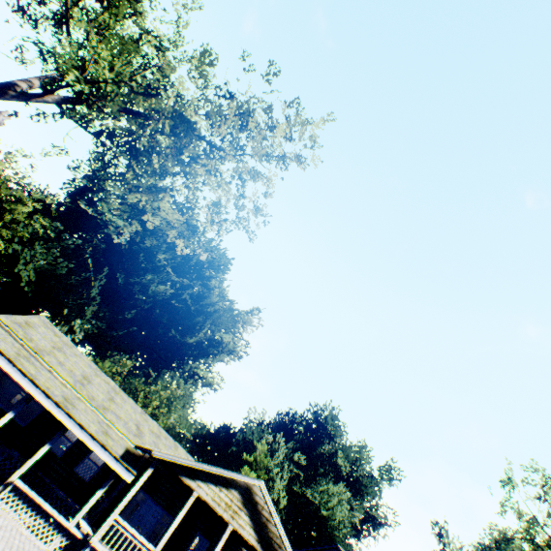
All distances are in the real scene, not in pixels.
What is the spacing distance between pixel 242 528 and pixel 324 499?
31727mm

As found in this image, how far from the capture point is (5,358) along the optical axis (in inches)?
539

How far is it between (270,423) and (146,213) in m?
43.5

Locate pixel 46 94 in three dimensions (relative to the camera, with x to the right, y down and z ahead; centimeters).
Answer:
(-883, -706, 1220)

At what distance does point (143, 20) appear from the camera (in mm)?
14520

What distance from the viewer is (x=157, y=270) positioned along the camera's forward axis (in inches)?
1892

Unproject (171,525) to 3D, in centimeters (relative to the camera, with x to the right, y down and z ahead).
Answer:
(-466, 1131, 1477)

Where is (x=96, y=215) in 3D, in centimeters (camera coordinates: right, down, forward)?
(-2243, -766, 3986)

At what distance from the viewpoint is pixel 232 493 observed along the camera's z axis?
16487 millimetres

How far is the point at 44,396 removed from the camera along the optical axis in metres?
13.9

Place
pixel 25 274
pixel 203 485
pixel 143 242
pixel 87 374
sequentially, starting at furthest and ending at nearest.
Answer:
pixel 143 242 > pixel 25 274 > pixel 87 374 > pixel 203 485

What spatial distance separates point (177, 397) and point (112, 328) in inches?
1169

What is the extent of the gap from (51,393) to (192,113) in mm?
13457

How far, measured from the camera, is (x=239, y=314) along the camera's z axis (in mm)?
49554

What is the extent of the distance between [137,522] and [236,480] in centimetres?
575

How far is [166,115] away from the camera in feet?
41.4

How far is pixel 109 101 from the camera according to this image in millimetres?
11425

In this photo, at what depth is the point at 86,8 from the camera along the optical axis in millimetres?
17059

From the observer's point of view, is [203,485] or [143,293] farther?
[143,293]

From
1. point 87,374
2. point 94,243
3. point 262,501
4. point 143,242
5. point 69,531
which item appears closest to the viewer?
point 69,531

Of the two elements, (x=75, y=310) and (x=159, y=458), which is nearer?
(x=159, y=458)

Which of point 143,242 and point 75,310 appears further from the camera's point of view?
point 143,242

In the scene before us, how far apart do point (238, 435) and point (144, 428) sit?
31.1 m
